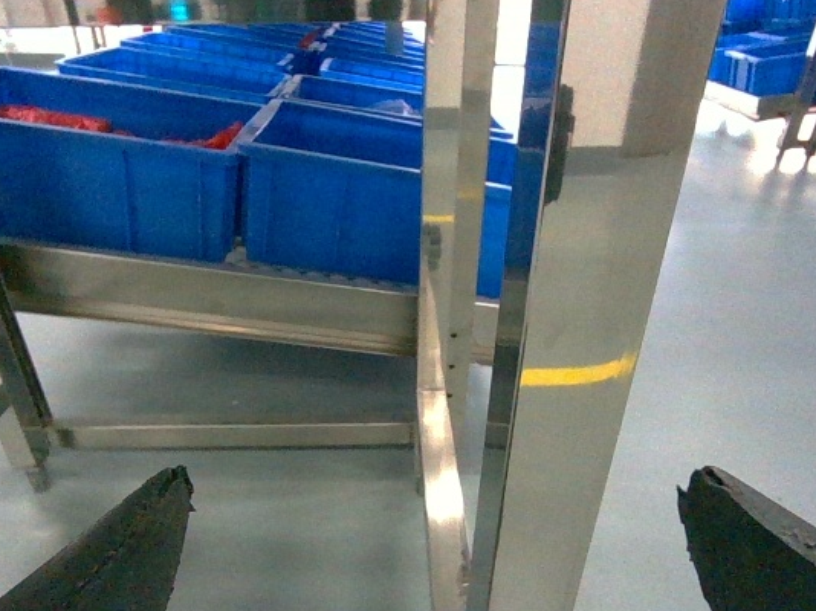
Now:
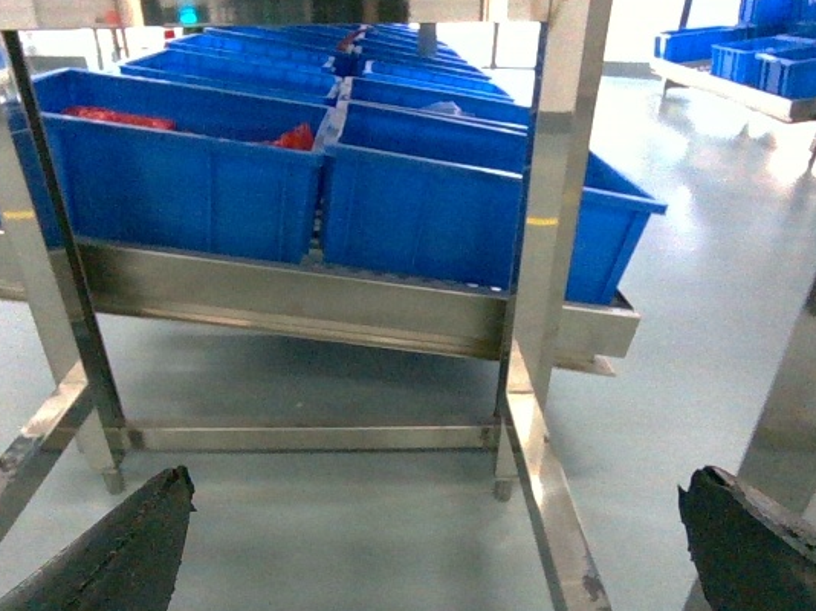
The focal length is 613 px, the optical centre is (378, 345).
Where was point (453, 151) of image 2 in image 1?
[390, 149]
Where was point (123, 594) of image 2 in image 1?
on the gripper
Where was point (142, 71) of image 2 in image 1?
[82, 69]
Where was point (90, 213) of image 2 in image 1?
[10, 212]
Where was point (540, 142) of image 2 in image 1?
[431, 138]
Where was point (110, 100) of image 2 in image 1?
[43, 98]
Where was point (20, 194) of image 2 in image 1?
out of view
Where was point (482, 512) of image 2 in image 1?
[404, 508]
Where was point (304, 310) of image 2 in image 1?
[226, 309]
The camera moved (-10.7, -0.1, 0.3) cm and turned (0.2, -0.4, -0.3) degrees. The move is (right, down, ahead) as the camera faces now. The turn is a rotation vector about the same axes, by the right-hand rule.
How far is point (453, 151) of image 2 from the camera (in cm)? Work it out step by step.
In image 1: (390, 149)
Lens distortion: small
With the camera's turn undone = (390, 149) rotated by (-0.2, 0.4, 0.3) degrees = (395, 151)
Shift in x = 395 - 453 = -58 px
Pixels from centre = 395 - 378 = 17 px
Depth = (focal length × move right - pixels from centre × move ahead) / shift = (613 × (-10.7) - 17 × 0.3) / (-58) = (-6559.1 - 5.1) / (-58) = -6564.2 / (-58) = 113.2 cm
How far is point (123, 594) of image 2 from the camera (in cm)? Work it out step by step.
In image 1: it moves with the camera, so can't triangulate
Depth ≈ 7.7 cm
